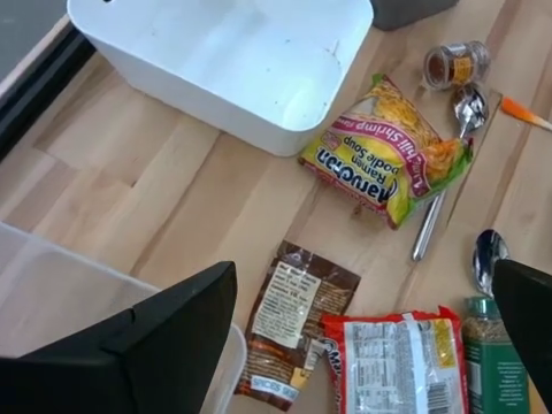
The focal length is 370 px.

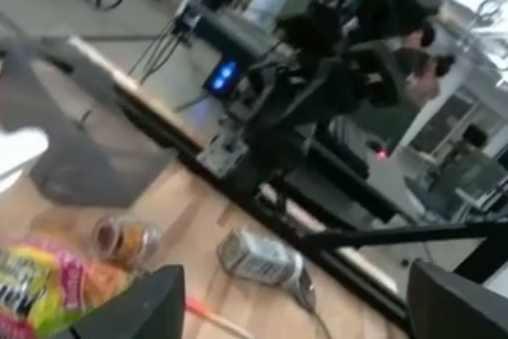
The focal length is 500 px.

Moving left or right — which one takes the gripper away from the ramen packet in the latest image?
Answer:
right
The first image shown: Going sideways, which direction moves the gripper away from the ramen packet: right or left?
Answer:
left
